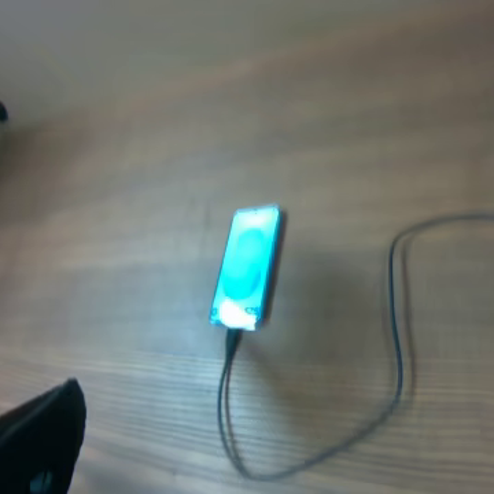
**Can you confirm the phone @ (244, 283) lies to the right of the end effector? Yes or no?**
No

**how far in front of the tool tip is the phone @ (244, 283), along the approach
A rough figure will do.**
15 in forward.

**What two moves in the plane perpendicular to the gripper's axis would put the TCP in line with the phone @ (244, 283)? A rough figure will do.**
3 in left; 7 in down.

